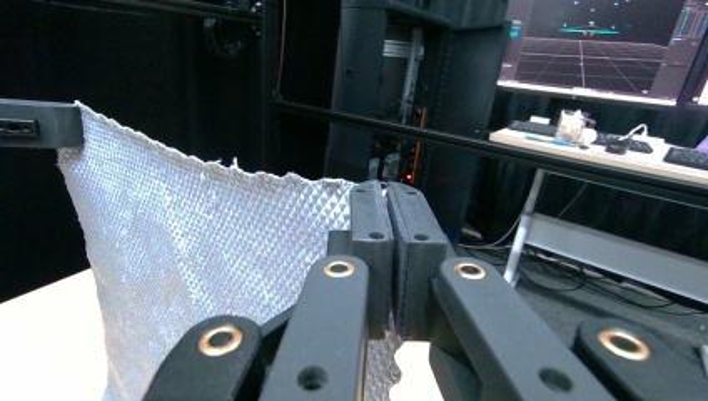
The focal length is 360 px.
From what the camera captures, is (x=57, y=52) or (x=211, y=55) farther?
(x=211, y=55)

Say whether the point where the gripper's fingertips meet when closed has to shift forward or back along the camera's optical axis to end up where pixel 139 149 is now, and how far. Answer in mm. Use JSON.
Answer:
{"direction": "forward", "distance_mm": 76}

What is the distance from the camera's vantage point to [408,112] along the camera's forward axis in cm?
209.5

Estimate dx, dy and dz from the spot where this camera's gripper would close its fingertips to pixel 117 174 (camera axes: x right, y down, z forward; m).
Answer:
(-0.137, -0.021, 0.084)

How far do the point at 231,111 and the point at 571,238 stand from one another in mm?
1486

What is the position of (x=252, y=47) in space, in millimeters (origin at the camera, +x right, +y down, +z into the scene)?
(-411, -625, 1482)

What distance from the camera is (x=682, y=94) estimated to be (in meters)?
1.184

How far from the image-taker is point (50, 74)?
1018mm

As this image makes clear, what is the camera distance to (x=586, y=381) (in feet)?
0.158

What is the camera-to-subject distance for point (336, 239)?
92 mm

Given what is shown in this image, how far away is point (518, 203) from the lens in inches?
73.51

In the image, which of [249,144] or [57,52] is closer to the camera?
[57,52]

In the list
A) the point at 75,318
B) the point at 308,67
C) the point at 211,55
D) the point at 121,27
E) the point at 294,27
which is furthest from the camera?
the point at 308,67

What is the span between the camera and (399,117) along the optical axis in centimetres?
209.8

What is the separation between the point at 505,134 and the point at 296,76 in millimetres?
912

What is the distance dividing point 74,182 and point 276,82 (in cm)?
136.2

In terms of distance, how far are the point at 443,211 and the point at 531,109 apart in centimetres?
67.0

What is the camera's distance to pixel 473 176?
4.943 ft

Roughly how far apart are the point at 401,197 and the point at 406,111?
207.6cm

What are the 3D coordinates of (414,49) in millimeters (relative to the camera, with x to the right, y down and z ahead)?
(333, -816, 1957)

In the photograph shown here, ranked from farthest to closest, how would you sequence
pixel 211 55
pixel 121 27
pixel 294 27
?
1. pixel 294 27
2. pixel 211 55
3. pixel 121 27

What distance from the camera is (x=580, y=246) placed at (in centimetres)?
145.2

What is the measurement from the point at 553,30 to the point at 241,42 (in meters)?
1.174

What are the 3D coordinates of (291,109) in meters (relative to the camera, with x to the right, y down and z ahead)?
(-0.241, -0.353, 1.412)

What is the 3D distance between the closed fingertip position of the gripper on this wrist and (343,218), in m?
0.017

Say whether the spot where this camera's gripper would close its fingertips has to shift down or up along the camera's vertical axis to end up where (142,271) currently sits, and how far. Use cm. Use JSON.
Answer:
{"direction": "down", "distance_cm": 3.3}

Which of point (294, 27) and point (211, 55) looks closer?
point (211, 55)
